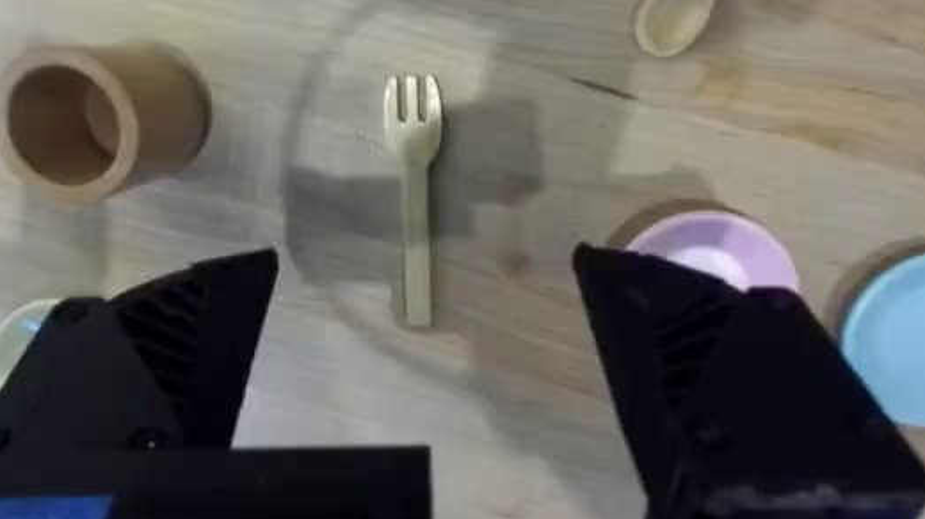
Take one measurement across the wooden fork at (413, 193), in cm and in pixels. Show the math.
Real size ≈ 11.3 cm
Endpoints: (413, 75), (413, 326)
Size in pixels = 326 - 75 = 251 px
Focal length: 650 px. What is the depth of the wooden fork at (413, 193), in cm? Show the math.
Distance = focal length · real size / size in pixels = 650 · 11.3 / 251 = 29.3 cm
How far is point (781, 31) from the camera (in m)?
0.261
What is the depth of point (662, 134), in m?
0.274
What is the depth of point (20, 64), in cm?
23.5
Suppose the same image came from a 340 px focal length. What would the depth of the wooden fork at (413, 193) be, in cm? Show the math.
Distance = focal length · real size / size in pixels = 340 · 11.3 / 251 = 15.3 cm
